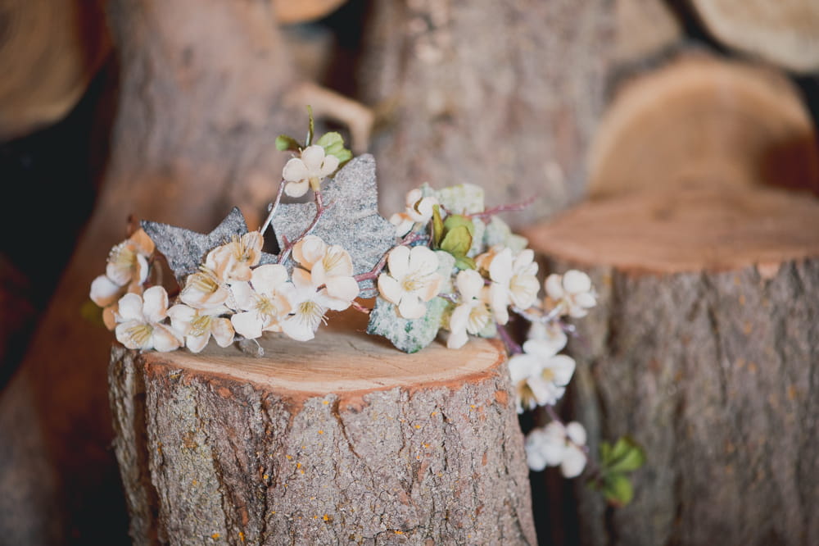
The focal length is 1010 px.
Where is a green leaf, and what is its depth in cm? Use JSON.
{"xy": [407, 327], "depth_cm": 51.8}
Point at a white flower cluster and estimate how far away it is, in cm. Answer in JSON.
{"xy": [237, 298], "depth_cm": 49.2}
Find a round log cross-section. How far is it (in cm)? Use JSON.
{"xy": [323, 444], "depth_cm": 47.8}
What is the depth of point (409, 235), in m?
0.525
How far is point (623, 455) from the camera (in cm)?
64.9
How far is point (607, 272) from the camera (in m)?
0.678
